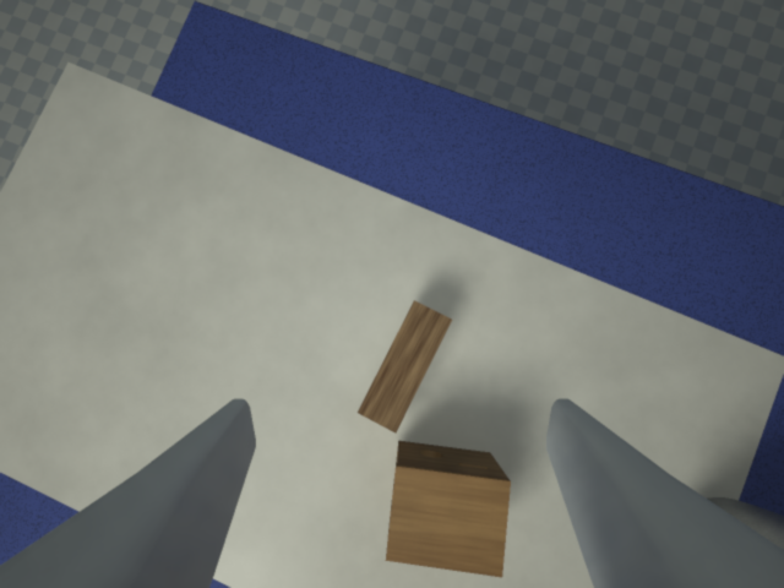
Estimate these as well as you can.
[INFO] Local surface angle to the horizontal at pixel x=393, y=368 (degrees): 0 deg
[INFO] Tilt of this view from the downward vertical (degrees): 6 deg
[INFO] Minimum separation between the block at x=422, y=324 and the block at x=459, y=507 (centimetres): 1.4 centimeters
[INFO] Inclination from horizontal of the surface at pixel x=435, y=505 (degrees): 0 deg
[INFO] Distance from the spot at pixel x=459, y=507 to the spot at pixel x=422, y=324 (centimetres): 12.6 centimeters
